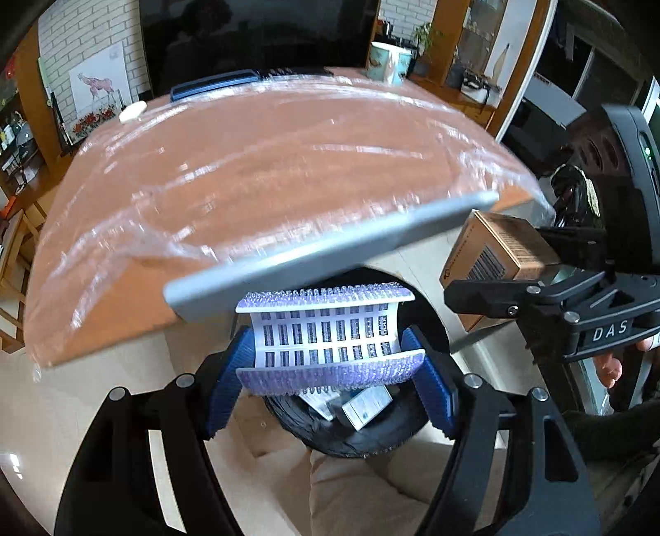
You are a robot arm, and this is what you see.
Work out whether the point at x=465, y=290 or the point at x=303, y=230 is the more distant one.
The point at x=303, y=230.
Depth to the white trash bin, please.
Not in the image.
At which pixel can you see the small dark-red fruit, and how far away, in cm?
Not found.
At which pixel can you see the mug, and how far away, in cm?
x=390, y=62, 35.5 cm
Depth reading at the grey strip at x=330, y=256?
15.4 cm.
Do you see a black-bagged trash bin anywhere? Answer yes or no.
Yes.
